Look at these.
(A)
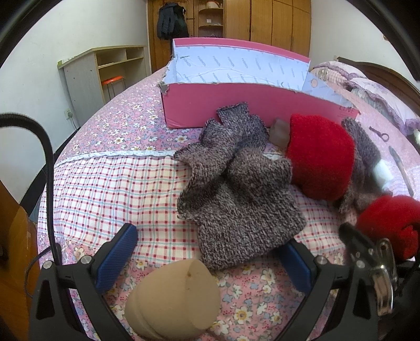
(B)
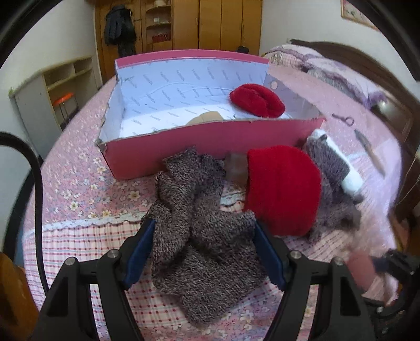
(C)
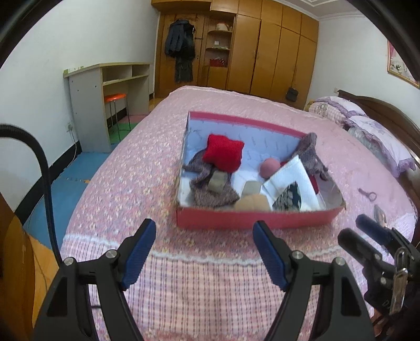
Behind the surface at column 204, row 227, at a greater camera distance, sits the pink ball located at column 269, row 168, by 6.4 cm.
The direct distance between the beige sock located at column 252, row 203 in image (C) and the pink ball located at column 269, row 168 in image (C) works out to 10.0 cm.
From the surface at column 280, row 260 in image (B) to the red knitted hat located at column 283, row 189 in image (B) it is 5.9 cm.
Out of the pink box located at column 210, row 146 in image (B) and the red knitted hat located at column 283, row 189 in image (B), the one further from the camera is the pink box.
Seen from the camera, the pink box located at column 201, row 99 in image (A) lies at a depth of 12.8 cm.
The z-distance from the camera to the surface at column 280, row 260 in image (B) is 6.7 cm.
